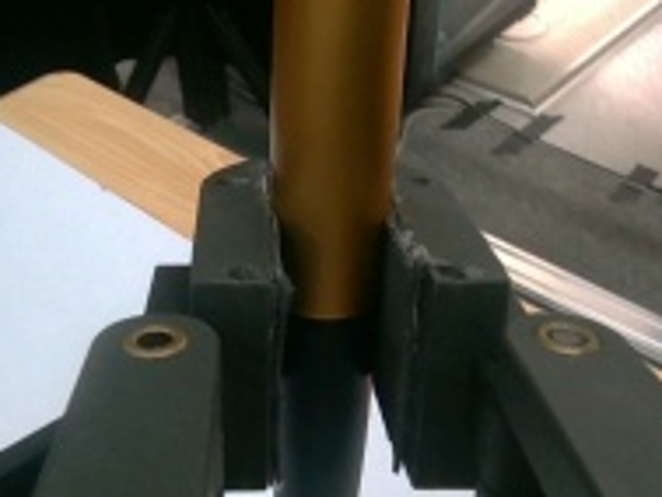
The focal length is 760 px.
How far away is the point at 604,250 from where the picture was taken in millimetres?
1475

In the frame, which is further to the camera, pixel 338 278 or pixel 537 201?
pixel 537 201

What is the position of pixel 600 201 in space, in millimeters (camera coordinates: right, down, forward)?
(542, -95, 1584)

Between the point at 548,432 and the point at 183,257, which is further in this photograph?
the point at 183,257

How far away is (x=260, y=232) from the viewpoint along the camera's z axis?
90 millimetres

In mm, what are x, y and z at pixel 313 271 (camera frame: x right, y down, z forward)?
(-2, 3, 96)

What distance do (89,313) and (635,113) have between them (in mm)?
1664

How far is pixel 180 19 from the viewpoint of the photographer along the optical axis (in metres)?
1.55

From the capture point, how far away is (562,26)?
2142mm

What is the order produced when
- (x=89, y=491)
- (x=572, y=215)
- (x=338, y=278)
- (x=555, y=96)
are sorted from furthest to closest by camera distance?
(x=555, y=96) > (x=572, y=215) > (x=338, y=278) > (x=89, y=491)

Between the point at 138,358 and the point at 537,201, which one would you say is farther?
the point at 537,201

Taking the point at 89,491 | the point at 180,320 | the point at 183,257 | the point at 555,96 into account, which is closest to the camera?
the point at 89,491

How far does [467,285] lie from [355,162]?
0.070 ft

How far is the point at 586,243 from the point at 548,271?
1.07m

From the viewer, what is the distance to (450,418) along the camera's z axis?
85 mm

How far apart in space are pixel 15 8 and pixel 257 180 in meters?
1.17

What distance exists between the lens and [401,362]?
88 millimetres

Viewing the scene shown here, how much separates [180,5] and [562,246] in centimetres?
88.9

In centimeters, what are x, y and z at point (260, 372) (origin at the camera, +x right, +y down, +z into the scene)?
(-0.8, 1.3, 8.1)

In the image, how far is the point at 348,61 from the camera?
8.7 centimetres

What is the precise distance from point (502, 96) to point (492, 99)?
1.16 inches

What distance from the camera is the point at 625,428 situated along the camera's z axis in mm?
64

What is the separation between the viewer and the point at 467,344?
0.271 ft
